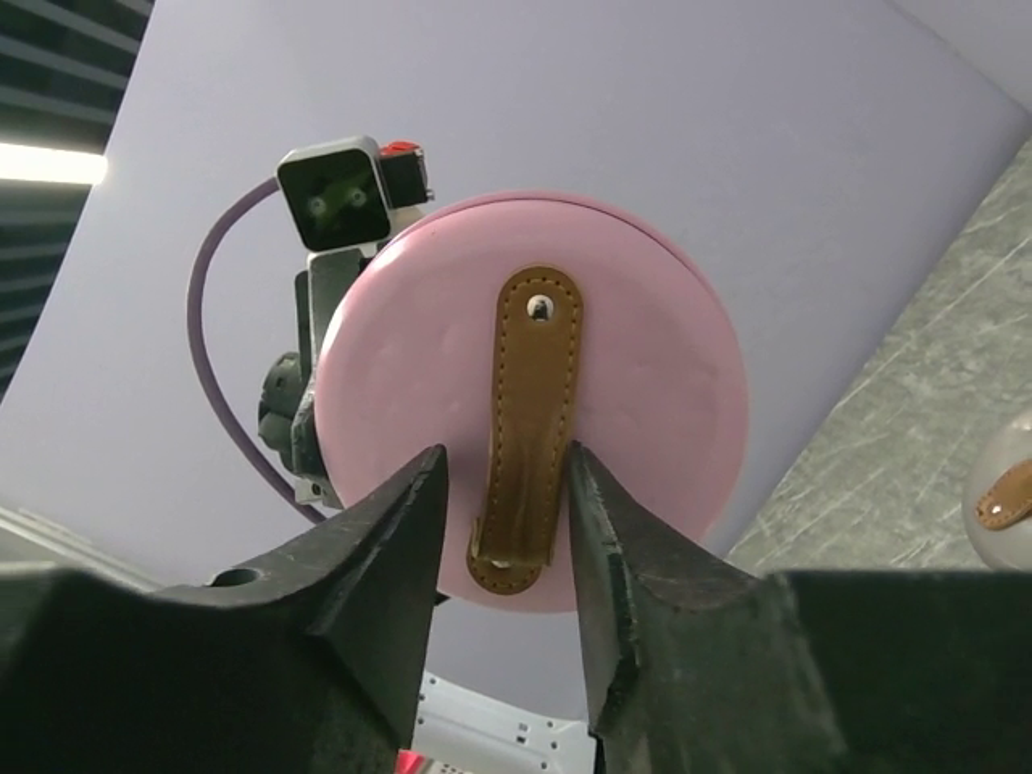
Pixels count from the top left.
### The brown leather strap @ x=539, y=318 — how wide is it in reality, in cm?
1.7 centimeters

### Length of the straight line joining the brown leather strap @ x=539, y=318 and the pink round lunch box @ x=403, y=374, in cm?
3.4 centimeters

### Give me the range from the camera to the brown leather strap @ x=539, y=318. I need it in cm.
13.7 centimeters

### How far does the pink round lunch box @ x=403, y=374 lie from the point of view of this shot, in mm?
144 millimeters

